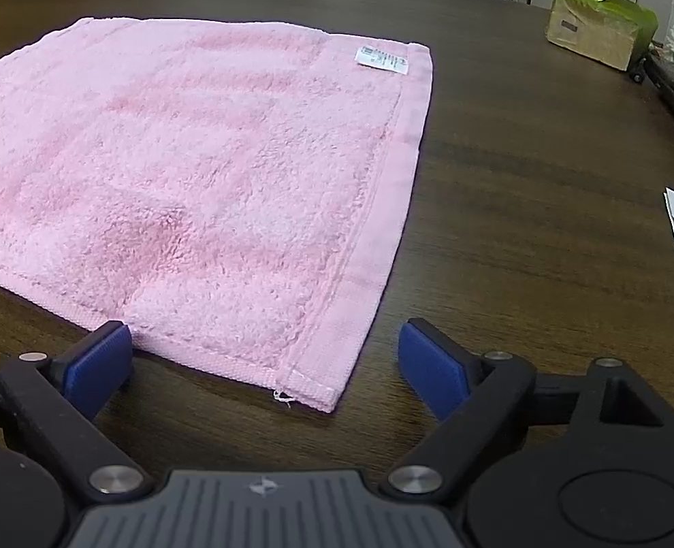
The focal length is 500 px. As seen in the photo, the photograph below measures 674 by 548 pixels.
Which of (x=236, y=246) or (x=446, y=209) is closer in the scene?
(x=236, y=246)

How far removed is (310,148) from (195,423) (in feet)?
0.499

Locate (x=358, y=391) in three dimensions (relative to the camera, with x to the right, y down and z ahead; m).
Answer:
(0.007, 0.036, 0.155)

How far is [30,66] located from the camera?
1.030 feet

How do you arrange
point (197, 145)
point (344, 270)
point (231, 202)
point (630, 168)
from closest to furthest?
point (344, 270) < point (231, 202) < point (197, 145) < point (630, 168)

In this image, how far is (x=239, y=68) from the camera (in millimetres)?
312

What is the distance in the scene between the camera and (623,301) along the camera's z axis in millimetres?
192

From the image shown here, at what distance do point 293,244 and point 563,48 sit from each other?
0.411m

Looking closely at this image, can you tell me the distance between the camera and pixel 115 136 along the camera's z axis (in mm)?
241

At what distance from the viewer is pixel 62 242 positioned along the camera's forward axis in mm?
183

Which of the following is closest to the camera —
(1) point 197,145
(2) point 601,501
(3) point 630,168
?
(2) point 601,501

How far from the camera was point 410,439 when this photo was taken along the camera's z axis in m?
0.145

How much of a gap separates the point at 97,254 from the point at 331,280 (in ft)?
0.297

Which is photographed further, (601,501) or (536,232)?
(536,232)

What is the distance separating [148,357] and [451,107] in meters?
0.242

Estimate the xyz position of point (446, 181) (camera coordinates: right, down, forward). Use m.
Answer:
(0.054, -0.044, 0.243)

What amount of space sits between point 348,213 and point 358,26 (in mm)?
280

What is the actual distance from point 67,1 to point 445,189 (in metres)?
0.521

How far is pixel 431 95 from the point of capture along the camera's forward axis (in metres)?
0.316

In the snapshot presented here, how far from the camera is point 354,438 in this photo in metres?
0.144

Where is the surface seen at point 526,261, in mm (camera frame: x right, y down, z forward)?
(81, -4, 206)

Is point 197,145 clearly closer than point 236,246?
No

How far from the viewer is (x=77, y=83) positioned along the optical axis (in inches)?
11.40
